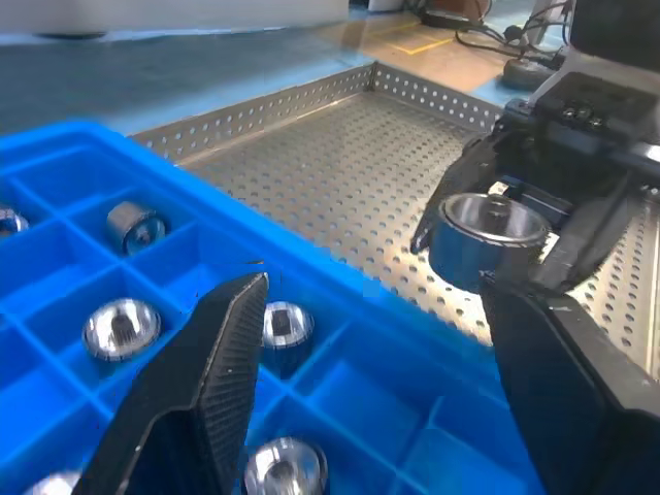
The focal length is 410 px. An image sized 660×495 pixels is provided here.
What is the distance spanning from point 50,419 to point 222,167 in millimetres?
247

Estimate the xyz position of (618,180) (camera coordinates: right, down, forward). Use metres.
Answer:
(0.109, -0.025, 0.152)

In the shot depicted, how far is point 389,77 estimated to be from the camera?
0.58m

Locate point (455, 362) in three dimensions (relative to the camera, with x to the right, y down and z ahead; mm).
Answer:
(56, 52, 182)

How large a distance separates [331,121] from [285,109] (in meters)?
0.06

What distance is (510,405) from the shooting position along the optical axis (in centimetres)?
8.4

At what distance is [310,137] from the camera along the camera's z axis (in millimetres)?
445

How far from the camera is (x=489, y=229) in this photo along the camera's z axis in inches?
6.08

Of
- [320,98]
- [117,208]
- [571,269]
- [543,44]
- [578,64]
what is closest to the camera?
[571,269]

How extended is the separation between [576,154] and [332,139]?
316 mm

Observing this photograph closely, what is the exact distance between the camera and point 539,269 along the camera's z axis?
0.14m

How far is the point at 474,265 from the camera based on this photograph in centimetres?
14.1

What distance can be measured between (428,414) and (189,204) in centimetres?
17.8

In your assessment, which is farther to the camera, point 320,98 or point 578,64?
point 320,98

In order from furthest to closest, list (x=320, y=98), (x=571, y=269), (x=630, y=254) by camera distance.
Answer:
1. (x=320, y=98)
2. (x=630, y=254)
3. (x=571, y=269)

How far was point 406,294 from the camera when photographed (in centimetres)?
28.1

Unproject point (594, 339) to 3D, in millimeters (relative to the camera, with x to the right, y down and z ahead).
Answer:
(45, 16, 68)

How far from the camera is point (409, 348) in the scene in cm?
19.3

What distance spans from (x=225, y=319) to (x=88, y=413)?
4.77 inches

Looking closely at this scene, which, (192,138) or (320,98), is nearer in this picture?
(192,138)

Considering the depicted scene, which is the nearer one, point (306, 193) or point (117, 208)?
point (117, 208)

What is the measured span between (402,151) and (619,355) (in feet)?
1.34

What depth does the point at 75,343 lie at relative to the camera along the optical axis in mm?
199
